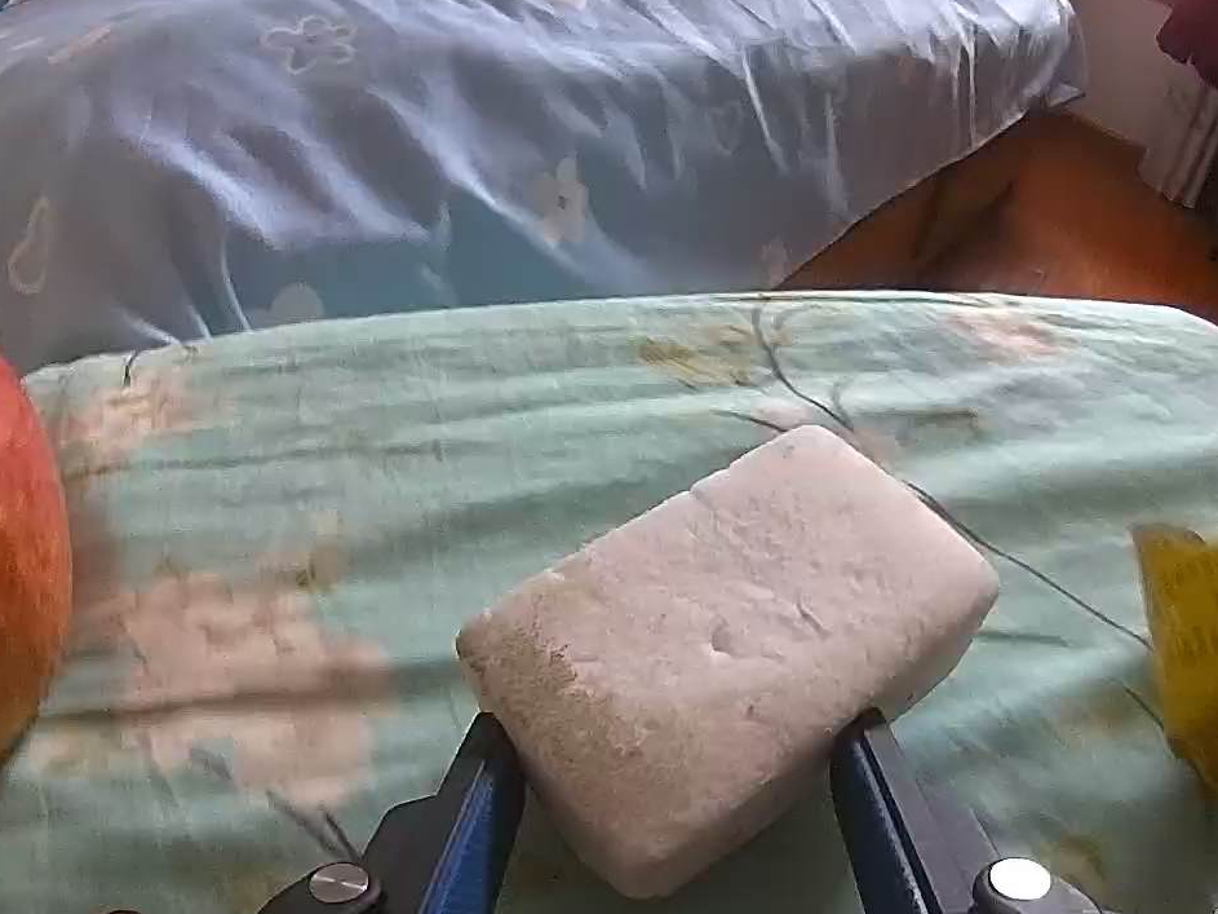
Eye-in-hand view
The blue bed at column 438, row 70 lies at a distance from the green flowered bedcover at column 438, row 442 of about 21.1 cm.
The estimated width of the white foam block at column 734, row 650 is 4.0 cm.
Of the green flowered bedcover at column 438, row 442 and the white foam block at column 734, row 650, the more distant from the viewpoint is the green flowered bedcover.
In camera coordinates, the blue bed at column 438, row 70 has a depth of 27.4 cm.
